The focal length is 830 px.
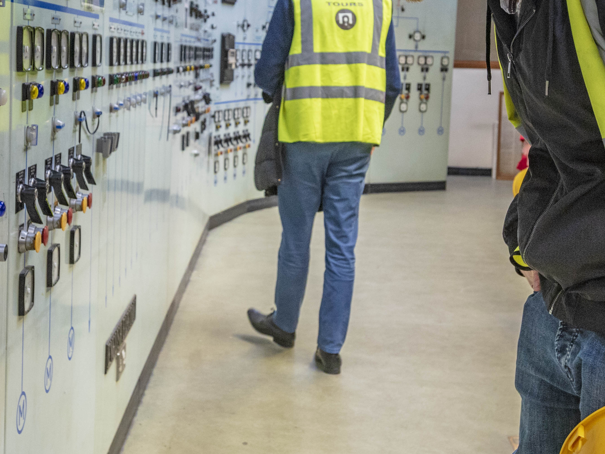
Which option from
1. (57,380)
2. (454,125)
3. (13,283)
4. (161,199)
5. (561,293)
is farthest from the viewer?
(454,125)

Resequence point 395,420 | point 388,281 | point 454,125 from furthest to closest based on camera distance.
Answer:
1. point 454,125
2. point 388,281
3. point 395,420

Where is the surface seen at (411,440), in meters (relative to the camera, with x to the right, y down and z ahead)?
(0.39, 0.77, 3.18)

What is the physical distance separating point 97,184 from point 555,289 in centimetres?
146

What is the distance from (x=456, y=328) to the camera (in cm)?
449

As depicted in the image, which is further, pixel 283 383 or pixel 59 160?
pixel 283 383

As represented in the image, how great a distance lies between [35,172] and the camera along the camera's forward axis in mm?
1825

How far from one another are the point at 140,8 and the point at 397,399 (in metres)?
1.89

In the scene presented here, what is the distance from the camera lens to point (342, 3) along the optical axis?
366 cm

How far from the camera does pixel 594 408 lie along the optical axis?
55.3 inches

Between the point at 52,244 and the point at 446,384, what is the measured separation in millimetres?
2220

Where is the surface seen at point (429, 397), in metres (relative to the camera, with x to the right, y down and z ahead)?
(0.51, 0.69, 3.58)

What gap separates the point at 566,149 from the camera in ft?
4.42

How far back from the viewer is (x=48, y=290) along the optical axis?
201 cm

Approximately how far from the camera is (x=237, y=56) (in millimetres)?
7045

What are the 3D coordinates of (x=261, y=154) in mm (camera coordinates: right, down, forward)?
(-185, -328, 3713)

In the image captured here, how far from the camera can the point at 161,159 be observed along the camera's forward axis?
3894mm

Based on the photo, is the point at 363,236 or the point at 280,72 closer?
the point at 280,72

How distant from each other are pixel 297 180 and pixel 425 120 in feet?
19.5

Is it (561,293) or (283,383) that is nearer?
(561,293)

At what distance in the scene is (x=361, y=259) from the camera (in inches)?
233

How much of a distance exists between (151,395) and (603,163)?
2.51m

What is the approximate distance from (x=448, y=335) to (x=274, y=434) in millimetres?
1499
